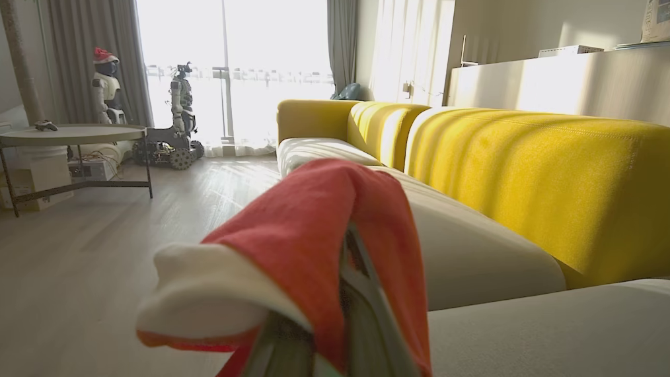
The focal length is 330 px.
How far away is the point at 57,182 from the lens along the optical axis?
1.96m

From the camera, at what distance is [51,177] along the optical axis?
6.283ft

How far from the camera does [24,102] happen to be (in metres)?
2.19

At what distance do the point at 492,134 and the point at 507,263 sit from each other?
1.657ft

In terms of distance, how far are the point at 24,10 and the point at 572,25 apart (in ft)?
11.94

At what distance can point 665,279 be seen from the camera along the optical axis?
2.254 ft

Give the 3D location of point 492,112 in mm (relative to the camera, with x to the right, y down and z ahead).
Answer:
(590, -285, 1230)

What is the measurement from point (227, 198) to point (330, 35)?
2349 millimetres

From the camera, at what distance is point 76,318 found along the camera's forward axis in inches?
40.08

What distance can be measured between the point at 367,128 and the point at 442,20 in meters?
0.79

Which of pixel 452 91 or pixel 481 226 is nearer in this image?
pixel 481 226

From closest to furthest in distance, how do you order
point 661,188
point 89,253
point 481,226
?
point 661,188 < point 481,226 < point 89,253

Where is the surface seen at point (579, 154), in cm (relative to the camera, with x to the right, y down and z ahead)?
(59.0, -8.3, 79.2)

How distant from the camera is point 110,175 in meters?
2.49

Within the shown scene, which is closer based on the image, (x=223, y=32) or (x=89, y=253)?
(x=89, y=253)

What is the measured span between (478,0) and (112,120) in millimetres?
3017

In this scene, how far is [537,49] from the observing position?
5.255ft

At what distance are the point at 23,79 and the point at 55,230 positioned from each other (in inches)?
52.29

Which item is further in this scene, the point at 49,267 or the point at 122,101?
the point at 122,101

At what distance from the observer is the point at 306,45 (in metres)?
3.61

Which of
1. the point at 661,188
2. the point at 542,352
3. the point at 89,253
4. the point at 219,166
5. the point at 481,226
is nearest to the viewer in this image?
the point at 542,352

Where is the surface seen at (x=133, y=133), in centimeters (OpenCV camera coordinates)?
(-123.4, -33.5, 197.0)

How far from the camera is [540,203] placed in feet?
2.90
